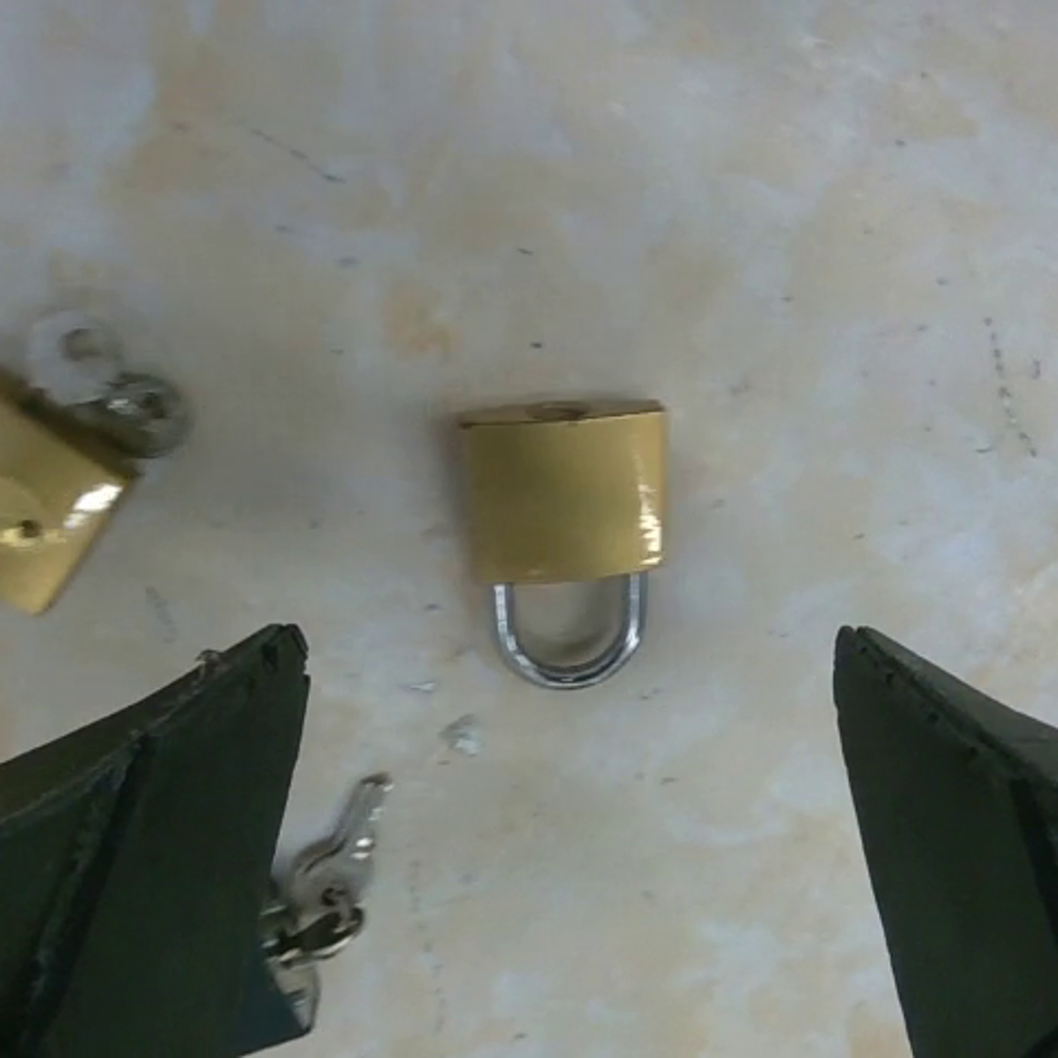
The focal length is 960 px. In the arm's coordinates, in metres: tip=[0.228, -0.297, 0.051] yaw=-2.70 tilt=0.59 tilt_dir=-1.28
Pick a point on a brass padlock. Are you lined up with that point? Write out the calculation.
Brass padlock: pixel (567, 461)
Where the gripper would land: (551, 592)
Offset right in the picture ≈ 0.003 m
Offset up in the picture ≈ 0.024 m
Picture right, in the arm's axes = (cos(yaw), sin(yaw)) = (cos(-2.70), sin(-2.70)) = (-0.904, -0.427)
Picture up, in the arm's axes = (-sin(yaw), cos(yaw)) = (0.427, -0.904)
Move = offset right × picture right + offset up × picture up = 0.003 × (-0.904, -0.427) + 0.024 × (0.427, -0.904) = (0.008, -0.023) m
Goal = tip + move = (0.228, -0.297) + (0.008, -0.023) = (0.236, -0.320) m
Length of the move = √(0.008² + (-0.023)²) = 0.024 m
Lined up (within 0.02 m)? 0.024 ≥ 0.02, so no
